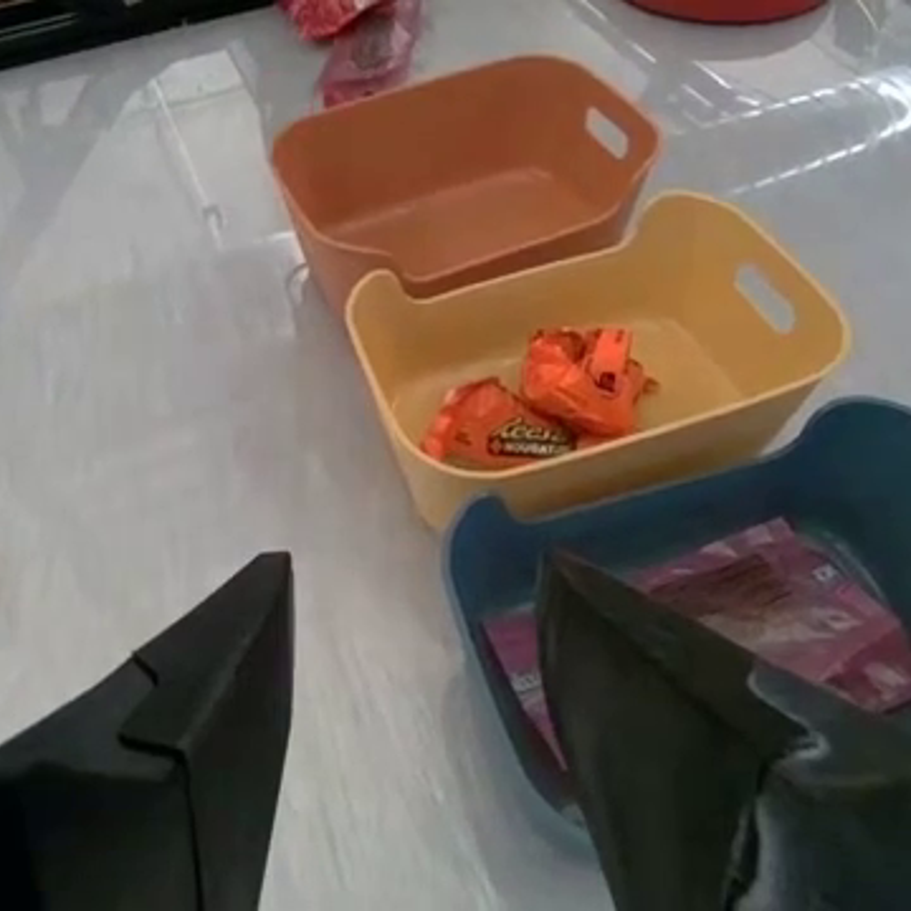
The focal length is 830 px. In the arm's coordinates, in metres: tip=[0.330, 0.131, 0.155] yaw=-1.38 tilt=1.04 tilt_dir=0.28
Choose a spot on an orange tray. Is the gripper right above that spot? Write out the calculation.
Orange tray: at (464, 178)
Spot straight below the gripper: (470, 869)
Gap right in the picture ≈ 0.024 m
Gap up in the picture ≈ 0.313 m
Picture right, in the arm's axes = (cos(yaw), sin(yaw)) = (cos(-1.38), sin(-1.38)) = (0.190, -0.982)
Picture up, in the arm's axes = (-sin(yaw), cos(yaw)) = (0.982, 0.190)
Move = gap right × picture right + gap up × picture up = 0.024 × (0.190, -0.982) + 0.313 × (0.982, 0.190) = (0.312, 0.036) m
New position = tip + move = (0.330, 0.131) + (0.312, 0.036) = (0.642, 0.167) m
Length of the move = √(0.312² + 0.036²) = 0.314 m
Lined up (within 0.02 m)? 0.314 ≥ 0.02, so no
